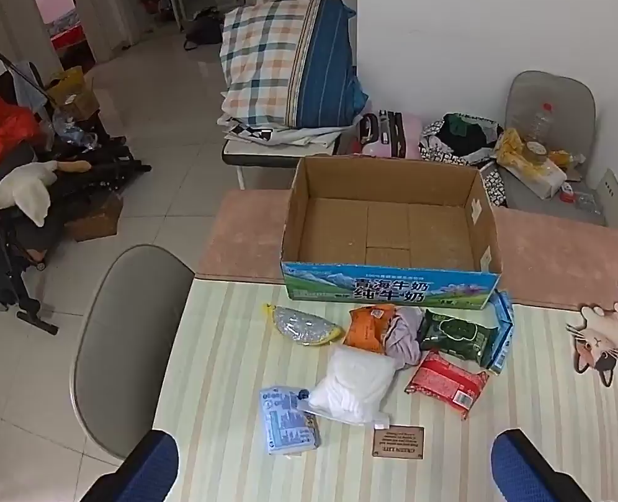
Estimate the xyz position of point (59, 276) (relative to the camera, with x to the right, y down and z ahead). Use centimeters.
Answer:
(-129.4, 7.3, 167.7)

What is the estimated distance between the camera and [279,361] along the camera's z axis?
57.1 centimetres

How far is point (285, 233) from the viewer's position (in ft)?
1.93

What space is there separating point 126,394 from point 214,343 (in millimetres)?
170

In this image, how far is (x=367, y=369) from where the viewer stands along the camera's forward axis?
500mm

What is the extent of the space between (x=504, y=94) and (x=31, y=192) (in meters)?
1.90

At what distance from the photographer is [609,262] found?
25.27 inches

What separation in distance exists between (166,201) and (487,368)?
5.807 ft

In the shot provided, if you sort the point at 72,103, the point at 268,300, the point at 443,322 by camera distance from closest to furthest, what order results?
the point at 443,322
the point at 268,300
the point at 72,103

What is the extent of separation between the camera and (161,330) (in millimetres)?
621

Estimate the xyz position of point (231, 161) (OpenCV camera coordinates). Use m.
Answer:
(-0.293, -0.348, 1.410)

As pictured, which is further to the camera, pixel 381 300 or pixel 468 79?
pixel 468 79

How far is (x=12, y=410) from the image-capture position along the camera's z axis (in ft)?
4.06

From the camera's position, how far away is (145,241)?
1746mm

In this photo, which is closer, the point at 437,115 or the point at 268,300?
the point at 268,300

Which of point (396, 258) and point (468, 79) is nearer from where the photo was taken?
point (396, 258)

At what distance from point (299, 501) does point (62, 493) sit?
126.6 cm

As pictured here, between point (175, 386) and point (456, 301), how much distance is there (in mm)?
473

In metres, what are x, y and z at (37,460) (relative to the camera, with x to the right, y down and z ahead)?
(-1.164, 0.794, 1.108)

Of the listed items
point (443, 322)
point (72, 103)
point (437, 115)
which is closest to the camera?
point (443, 322)

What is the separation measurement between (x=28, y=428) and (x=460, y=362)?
1.70m

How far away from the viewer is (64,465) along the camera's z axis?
110.2 cm

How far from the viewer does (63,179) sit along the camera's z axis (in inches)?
62.44
